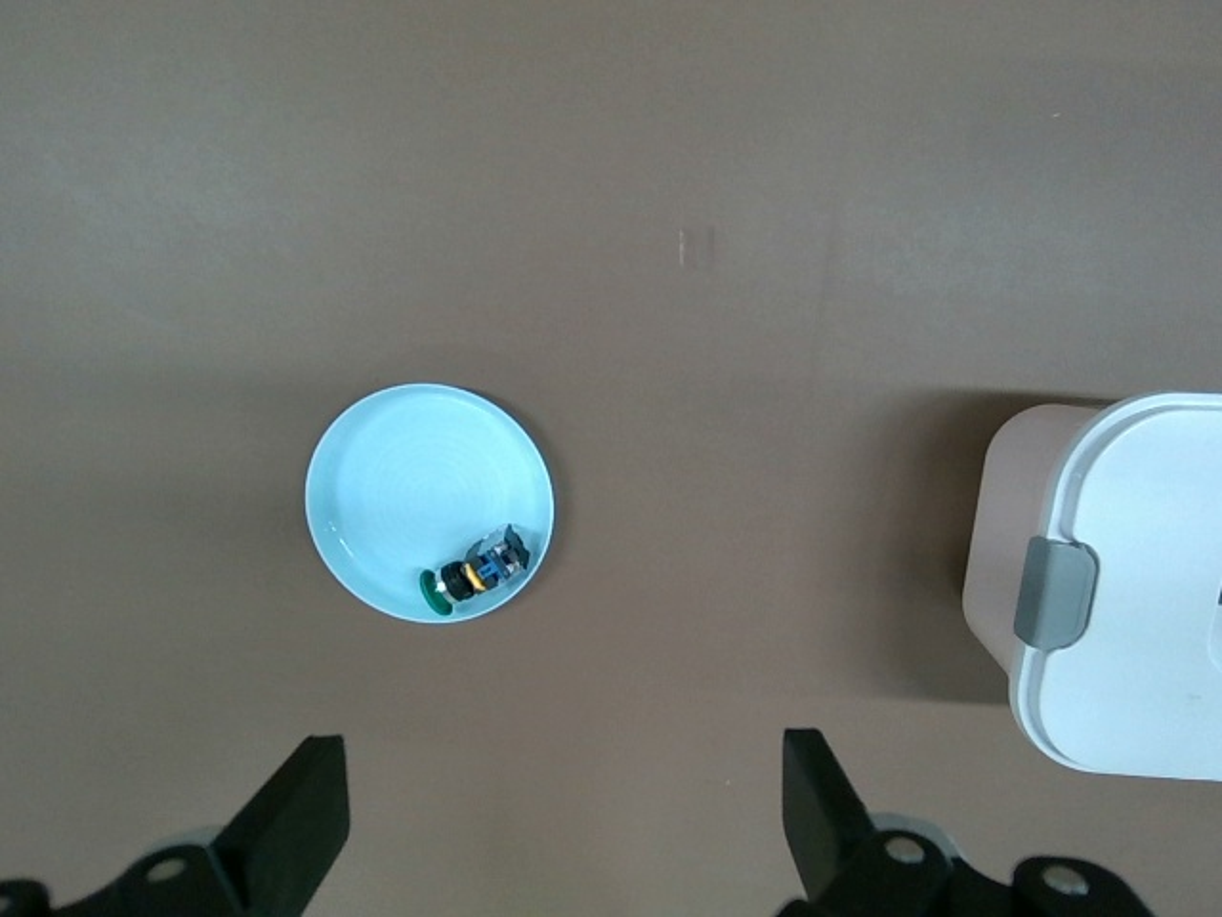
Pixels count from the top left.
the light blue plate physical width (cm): 18.9
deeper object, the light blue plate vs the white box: light blue plate
